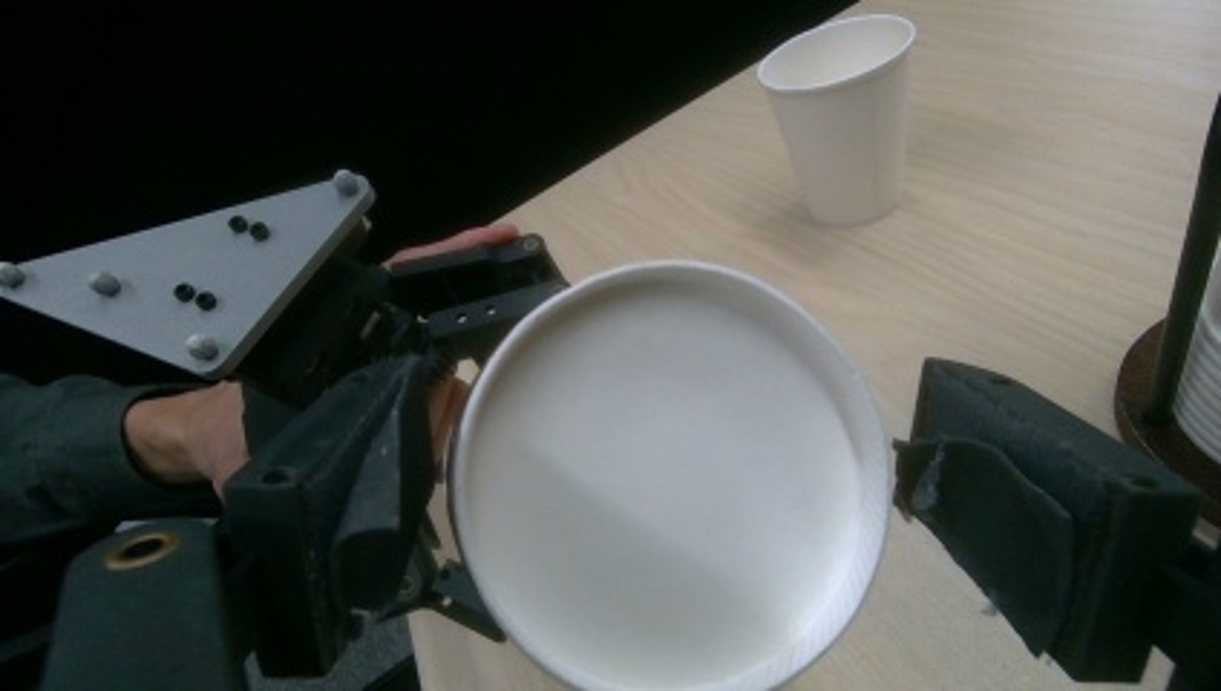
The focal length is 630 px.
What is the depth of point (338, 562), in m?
0.07
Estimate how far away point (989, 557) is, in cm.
7.9
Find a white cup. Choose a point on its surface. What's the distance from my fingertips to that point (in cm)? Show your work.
Where the fingertips would meet: at (658, 381), depth ≈ 11.2 cm
White cup: at (810, 67), depth ≈ 34.9 cm
Ahead = object depth - fingertip depth = 34.9 - 11.2 = 23.7 cm
Right of the fingertips ≈ 10.4 cm
Down from the fingertips ≈ -16.2 cm
Straight-line distance = sqrt(ahead^2 + right^2 + down^2) = sqrt(23.7^2 + 10.4^2 + (-16.2)^2) = 30.5 cm
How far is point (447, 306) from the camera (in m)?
0.21
